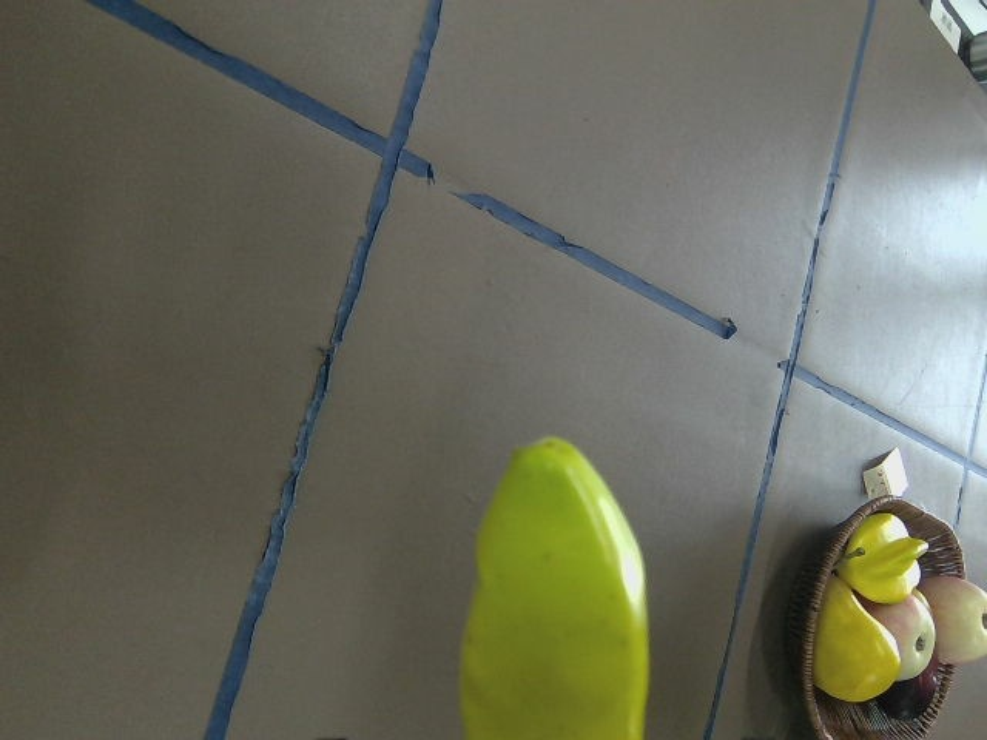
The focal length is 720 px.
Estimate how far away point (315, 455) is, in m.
0.356
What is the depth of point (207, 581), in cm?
32.9
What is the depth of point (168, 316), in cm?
31.2
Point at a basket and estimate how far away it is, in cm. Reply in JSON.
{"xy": [947, 558], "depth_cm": 72.4}
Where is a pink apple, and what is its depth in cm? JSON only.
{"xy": [958, 602], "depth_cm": 68.5}
